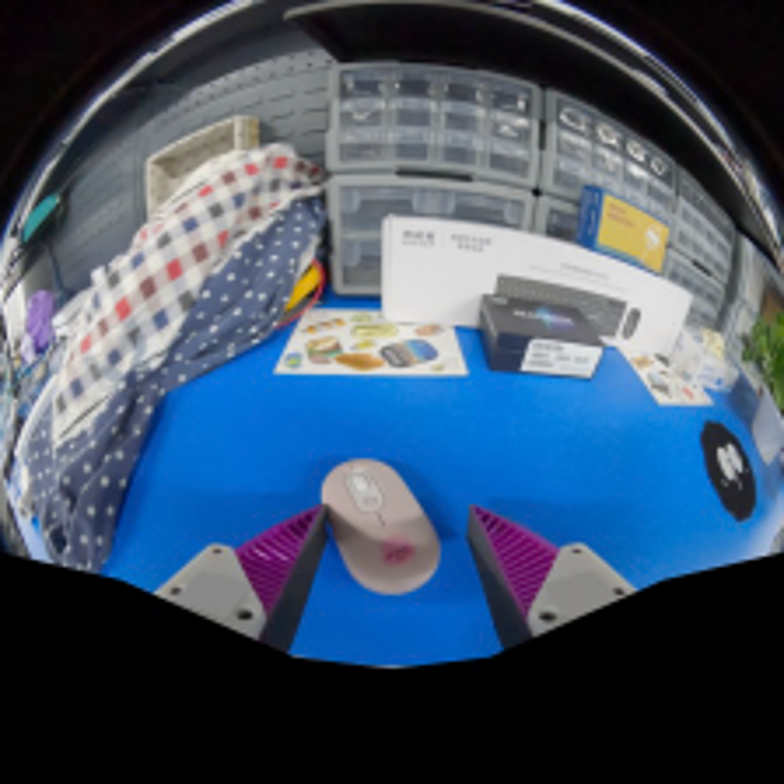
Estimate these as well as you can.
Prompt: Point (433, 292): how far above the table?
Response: 0.050m.

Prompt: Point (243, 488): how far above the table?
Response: 0.000m.

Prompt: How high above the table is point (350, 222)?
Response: 0.128m.

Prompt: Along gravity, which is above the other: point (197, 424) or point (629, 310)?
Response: Point (629, 310).

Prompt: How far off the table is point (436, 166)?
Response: 0.213m.

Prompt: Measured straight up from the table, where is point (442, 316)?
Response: 0.016m.

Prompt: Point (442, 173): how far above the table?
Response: 0.204m.

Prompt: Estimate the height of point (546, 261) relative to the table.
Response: 0.112m.

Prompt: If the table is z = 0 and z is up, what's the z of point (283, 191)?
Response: 0.182m.

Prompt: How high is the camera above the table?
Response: 0.203m.

